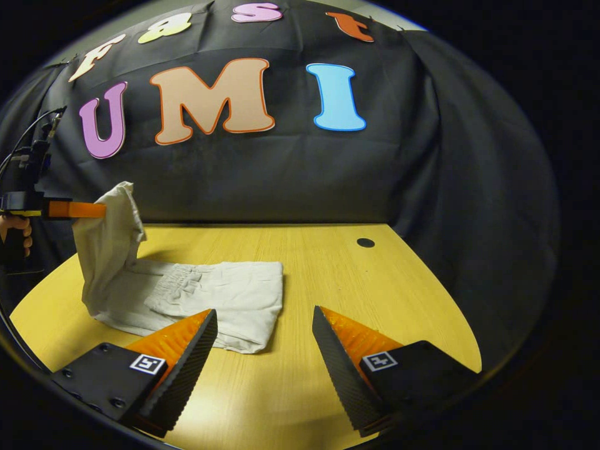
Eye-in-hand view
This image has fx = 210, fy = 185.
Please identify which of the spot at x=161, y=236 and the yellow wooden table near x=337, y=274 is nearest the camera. Should be the yellow wooden table near x=337, y=274.
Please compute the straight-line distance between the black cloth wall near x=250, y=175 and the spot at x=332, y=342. roughly 58.7 cm
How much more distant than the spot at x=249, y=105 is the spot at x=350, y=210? Estimated 19.3 cm.
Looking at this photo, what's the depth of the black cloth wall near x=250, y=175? Close to 59.9 cm.
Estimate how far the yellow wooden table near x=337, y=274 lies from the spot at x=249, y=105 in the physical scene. That's roughly 58.2 cm.
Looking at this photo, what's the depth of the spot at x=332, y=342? I'd say 10.0 cm.
